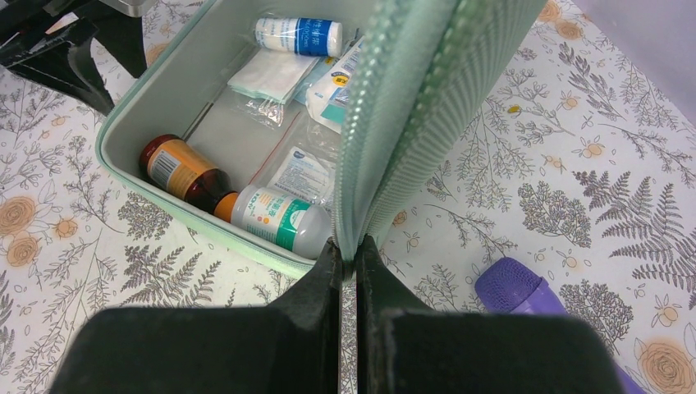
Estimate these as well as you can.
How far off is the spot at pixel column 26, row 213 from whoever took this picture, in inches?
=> 13 in
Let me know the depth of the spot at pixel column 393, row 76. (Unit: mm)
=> 95 mm
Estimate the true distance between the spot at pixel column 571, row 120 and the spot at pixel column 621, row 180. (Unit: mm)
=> 75 mm
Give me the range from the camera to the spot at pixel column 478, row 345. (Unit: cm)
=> 3 cm
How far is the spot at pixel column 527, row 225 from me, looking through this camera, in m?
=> 0.32 m
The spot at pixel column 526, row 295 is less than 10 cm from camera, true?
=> no
